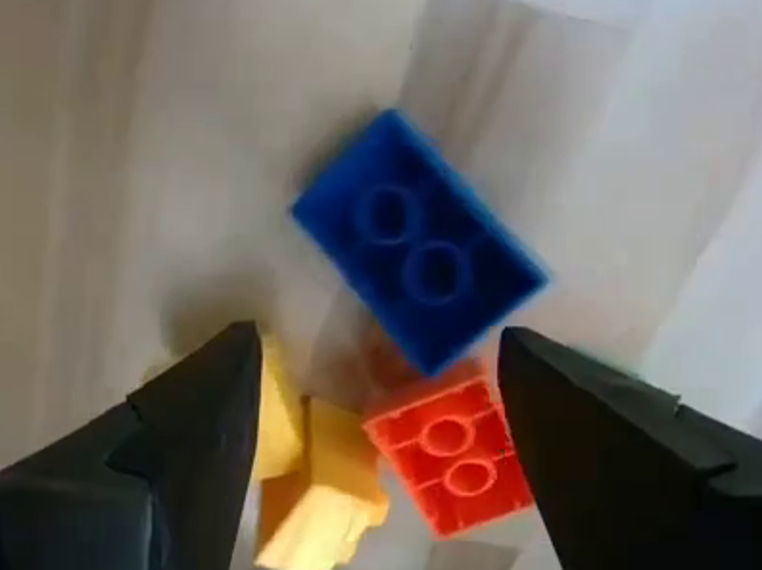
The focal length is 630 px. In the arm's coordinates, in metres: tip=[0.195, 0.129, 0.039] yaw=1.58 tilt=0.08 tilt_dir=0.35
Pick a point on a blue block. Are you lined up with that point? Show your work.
Blue block: at (421, 265)
Going straight down, the gripper lands at: (376, 287)
Error right in the picture: about 0.009 m
Error up in the picture: about 0.005 m
Picture right, in the arm's axes = (cos(yaw), sin(yaw)) = (cos(1.58), sin(1.58)) = (-0.009, 1.000)
Picture up, in the arm's axes = (-sin(yaw), cos(yaw)) = (-1.000, -0.009)
Move = error right * picture right + error up * picture up = 0.009 * (-0.009, 1.000) + 0.005 * (-1.000, -0.009) = (-0.005, 0.009) m
New position = tip + move = (0.195, 0.129) + (-0.005, 0.009) = (0.190, 0.138) m
Length of the move = sqrt((-0.005)^2 + 0.009^2) = 0.010 m
Lined up (within 0.02 m)? 0.010 < 0.02, so yes
